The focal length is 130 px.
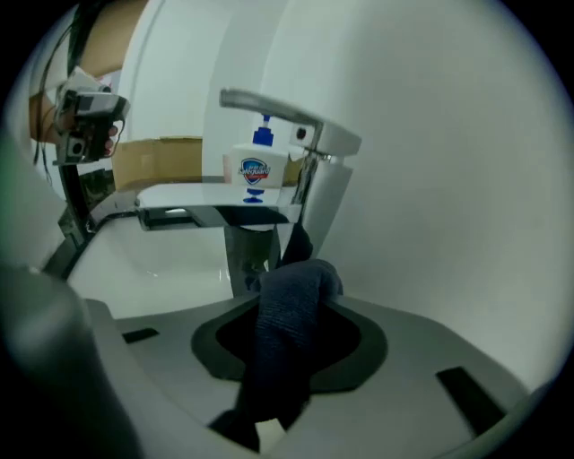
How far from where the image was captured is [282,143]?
30.5 centimetres

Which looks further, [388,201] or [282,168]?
[282,168]

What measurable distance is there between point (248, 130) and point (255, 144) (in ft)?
1.438

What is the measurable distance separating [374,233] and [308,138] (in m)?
0.124

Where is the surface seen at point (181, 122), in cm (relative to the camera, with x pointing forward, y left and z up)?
(54.0, 61.0, 59.8)

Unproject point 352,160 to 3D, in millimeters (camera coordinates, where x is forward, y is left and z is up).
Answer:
(153, -82, 83)

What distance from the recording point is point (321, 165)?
0.274 feet

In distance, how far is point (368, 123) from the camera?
11.8cm

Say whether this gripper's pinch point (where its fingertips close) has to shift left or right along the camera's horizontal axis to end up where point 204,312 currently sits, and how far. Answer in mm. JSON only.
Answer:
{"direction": "left", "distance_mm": 41}

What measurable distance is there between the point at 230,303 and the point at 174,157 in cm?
94.3

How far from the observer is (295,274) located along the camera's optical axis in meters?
0.089

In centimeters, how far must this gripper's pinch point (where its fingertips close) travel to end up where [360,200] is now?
13.6

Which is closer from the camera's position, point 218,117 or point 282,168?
point 282,168

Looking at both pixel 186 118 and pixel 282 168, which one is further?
pixel 186 118

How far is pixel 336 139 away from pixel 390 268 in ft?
0.455

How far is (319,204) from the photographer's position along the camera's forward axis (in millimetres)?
102

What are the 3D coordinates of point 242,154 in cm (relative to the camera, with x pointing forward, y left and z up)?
(17.7, 6.6, 10.4)

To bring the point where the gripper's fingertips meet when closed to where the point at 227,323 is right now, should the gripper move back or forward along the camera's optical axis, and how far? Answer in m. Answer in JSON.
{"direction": "back", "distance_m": 0.049}

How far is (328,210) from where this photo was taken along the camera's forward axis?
0.112 m

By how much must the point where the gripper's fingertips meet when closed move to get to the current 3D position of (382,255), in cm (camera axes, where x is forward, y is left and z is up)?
(2.6, -11.3, 2.0)

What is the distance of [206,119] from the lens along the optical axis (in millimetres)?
401

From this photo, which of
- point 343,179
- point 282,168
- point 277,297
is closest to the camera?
point 277,297

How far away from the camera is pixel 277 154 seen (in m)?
0.177

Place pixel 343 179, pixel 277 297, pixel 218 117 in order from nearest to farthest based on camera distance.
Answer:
pixel 277 297, pixel 343 179, pixel 218 117

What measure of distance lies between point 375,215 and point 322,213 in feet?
0.245

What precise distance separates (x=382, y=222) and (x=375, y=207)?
0.019 metres

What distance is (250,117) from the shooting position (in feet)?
1.518
